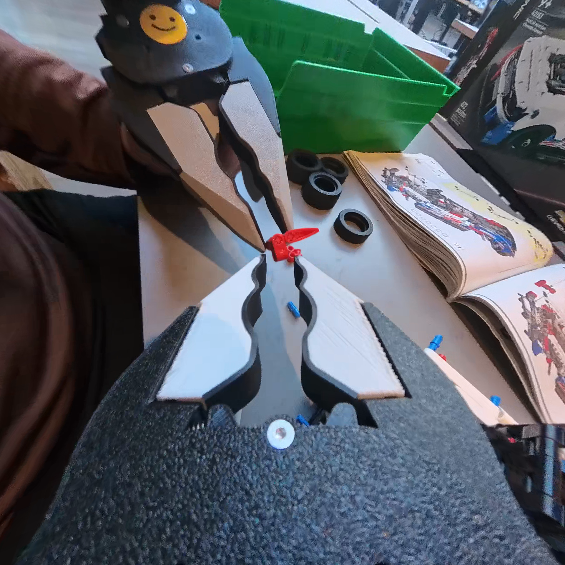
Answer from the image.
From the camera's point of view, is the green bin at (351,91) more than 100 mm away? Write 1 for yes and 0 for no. 1
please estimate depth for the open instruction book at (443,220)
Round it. It's roughly 29 cm from the lens.
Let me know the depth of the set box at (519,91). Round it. I'd say 45 cm.
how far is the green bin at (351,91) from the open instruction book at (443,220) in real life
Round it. Roughly 19 cm in a straight line.
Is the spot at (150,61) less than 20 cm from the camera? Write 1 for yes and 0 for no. 1
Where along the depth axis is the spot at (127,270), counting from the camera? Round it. About 29 cm from the camera.
